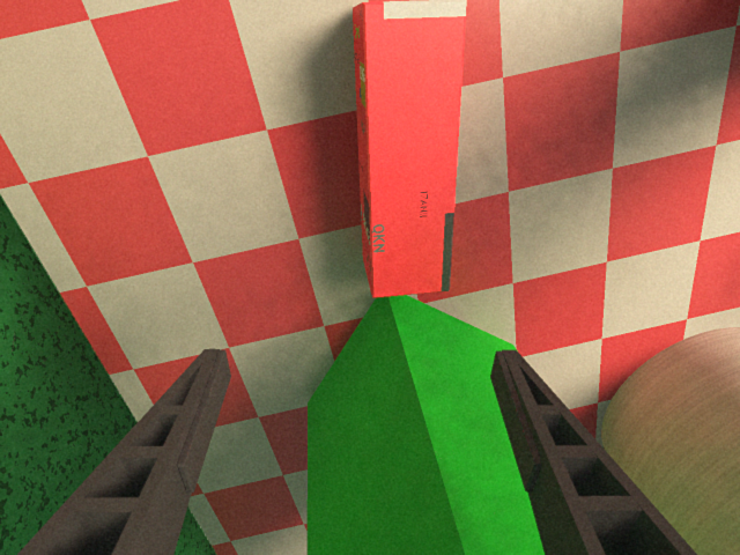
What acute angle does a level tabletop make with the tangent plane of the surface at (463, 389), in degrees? 90
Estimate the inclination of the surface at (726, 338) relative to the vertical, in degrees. 13
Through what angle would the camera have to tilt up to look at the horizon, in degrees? 61
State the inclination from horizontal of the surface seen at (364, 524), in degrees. 90
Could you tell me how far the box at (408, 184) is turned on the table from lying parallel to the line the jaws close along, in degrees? 87
